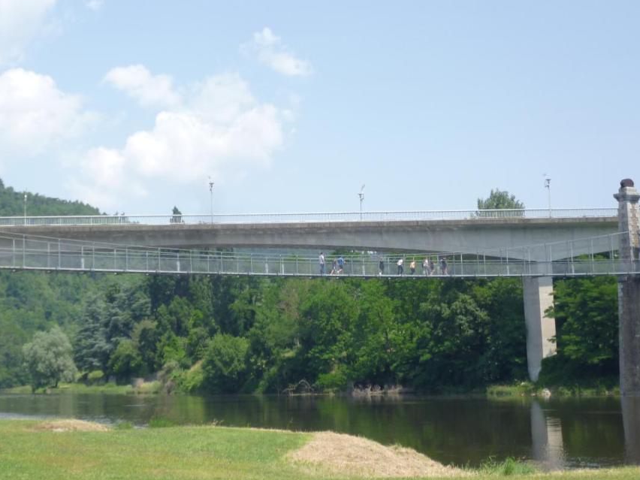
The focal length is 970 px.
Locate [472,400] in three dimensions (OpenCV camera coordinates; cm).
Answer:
(1002, 1051, 6453)

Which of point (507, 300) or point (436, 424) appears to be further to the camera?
point (507, 300)

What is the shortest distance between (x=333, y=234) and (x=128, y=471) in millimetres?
43662

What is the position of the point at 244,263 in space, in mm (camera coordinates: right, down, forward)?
(-4225, 1303, 54021)

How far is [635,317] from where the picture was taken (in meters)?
57.9

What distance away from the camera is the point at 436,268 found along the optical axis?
64555 mm

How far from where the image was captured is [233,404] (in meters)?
67.9

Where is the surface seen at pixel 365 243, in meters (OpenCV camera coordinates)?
(2.92, 0.19, 62.79)

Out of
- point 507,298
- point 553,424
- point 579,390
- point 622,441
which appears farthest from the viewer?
point 507,298

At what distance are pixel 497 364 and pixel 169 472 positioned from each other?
5473cm

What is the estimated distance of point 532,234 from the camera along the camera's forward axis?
2515 inches

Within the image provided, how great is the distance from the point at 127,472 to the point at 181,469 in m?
1.43

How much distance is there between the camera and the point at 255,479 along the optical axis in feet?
61.7

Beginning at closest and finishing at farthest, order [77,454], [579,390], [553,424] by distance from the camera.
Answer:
[77,454] → [553,424] → [579,390]

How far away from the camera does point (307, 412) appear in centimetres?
5722

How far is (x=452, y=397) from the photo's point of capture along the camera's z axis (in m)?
68.4

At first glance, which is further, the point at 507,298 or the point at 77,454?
the point at 507,298

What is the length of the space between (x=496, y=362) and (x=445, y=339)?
4496mm

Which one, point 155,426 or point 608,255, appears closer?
point 155,426

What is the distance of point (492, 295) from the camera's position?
240 ft

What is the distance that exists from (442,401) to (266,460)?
4184cm

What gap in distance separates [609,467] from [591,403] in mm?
29115

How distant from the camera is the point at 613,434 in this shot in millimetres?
36802
